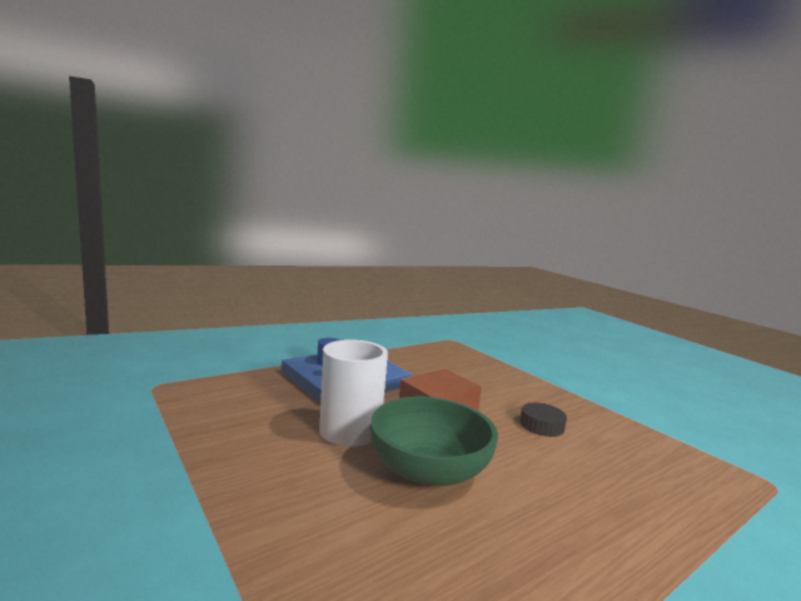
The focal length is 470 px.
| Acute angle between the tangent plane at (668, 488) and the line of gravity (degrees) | 90 |
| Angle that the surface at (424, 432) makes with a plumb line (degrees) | 47 |
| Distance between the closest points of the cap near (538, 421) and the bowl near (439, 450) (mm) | 84 |
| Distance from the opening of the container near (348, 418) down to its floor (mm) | 77 |
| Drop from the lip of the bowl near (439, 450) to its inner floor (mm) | 36 |
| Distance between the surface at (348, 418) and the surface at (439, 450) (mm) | 85 |
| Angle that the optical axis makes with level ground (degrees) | 13 |
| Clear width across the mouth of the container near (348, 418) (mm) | 50 |
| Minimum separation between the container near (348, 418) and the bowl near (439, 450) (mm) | 9 |
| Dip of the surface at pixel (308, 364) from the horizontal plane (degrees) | 1 |
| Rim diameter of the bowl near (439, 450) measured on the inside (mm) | 94 |
